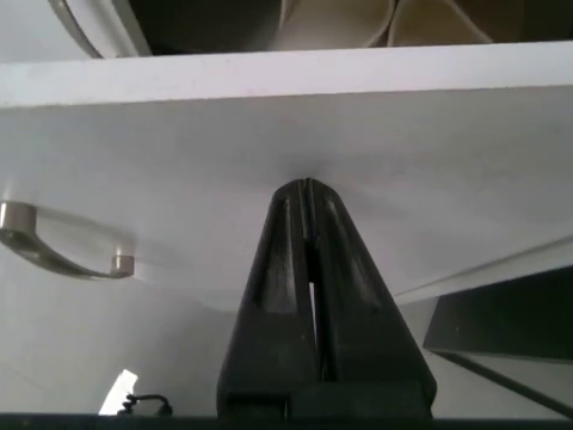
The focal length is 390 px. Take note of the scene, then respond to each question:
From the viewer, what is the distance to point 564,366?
1.437 feet

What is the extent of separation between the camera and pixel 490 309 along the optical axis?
0.611m

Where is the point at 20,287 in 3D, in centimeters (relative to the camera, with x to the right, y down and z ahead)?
(-65.1, 17.7, 93.7)

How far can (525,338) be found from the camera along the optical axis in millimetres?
491

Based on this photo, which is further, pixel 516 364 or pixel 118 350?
pixel 118 350

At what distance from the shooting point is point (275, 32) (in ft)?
1.127

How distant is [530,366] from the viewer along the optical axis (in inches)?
21.09

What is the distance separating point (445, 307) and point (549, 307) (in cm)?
35.3

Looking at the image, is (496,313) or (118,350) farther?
(118,350)

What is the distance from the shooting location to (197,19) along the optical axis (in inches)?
13.83

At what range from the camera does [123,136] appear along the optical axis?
0.377 feet

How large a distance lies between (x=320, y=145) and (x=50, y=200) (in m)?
0.118

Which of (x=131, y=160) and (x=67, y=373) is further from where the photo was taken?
(x=67, y=373)

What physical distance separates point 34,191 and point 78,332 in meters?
0.907

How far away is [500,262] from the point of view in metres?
0.275

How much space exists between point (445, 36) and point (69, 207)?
0.305m

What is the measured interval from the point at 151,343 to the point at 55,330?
0.237 metres

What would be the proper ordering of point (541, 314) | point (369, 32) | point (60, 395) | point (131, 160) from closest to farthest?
point (131, 160) < point (369, 32) < point (541, 314) < point (60, 395)

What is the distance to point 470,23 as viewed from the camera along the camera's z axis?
31.8 cm

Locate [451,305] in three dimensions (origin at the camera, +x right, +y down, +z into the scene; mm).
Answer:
(325, 177, 777)

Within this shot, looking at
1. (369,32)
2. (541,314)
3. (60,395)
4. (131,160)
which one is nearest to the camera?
(131,160)

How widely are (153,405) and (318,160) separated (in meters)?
0.934

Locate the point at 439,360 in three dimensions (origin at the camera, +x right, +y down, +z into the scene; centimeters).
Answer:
(34.2, 32.4, 88.1)
